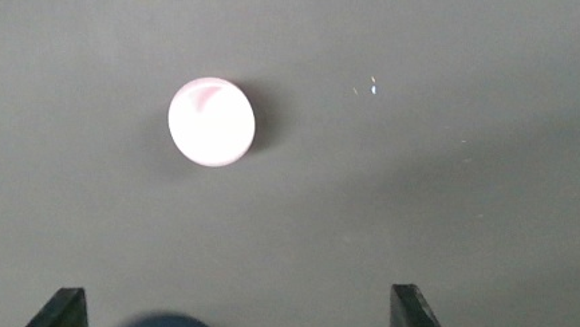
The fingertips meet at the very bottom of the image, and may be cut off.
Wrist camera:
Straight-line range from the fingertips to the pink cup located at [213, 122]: 35 cm.
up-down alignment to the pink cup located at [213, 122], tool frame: Up by 3 cm.
